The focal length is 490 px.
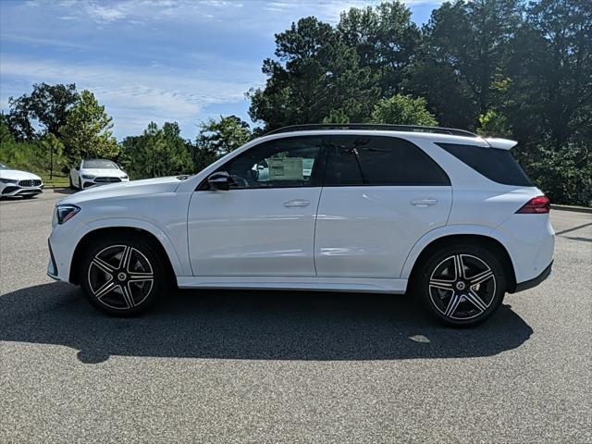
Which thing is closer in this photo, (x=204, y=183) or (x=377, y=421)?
(x=377, y=421)

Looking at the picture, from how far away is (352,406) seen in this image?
3.09 metres

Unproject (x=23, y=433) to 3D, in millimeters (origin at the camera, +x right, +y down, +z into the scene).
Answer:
(-1525, 1183, 2760)

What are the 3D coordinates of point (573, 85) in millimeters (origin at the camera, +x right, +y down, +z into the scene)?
(20686, -10188, 36812)

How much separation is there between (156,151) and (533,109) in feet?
91.8

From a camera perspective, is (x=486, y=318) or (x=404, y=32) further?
(x=404, y=32)

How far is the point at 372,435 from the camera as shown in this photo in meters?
2.79

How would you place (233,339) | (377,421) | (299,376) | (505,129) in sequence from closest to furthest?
(377,421) → (299,376) → (233,339) → (505,129)

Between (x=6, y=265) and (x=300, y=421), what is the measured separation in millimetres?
5447

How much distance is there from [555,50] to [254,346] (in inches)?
1596

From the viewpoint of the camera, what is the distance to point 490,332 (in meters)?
4.39

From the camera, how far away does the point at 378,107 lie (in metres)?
28.8

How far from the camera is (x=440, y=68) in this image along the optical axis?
52.6m

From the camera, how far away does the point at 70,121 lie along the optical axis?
3284 centimetres

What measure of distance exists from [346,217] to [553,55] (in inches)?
1556

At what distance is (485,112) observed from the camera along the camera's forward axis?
51125 mm

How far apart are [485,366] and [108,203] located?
11.4 ft

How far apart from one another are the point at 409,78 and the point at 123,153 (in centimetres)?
3505

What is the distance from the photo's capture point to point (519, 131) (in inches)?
1505

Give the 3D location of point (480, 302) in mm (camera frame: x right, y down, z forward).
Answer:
(1635, 709, 4367)

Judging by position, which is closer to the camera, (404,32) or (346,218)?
(346,218)

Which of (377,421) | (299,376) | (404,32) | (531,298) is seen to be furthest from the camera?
(404,32)

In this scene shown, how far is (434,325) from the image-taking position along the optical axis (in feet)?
14.8
